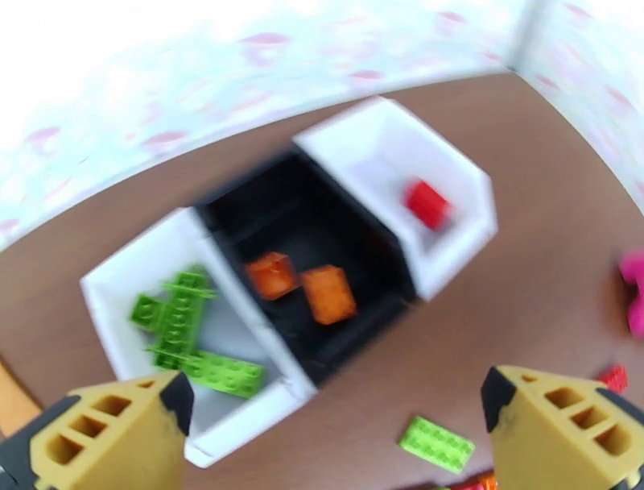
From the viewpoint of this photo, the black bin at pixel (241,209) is 0.307 meters away.
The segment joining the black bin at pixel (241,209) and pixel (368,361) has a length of 0.181 meters.
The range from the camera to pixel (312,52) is 0.411 meters.
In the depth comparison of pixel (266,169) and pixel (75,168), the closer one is pixel (266,169).
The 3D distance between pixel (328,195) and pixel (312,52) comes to 0.241 meters.
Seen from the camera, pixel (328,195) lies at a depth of 0.299 meters.
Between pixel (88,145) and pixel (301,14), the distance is 0.321 meters.
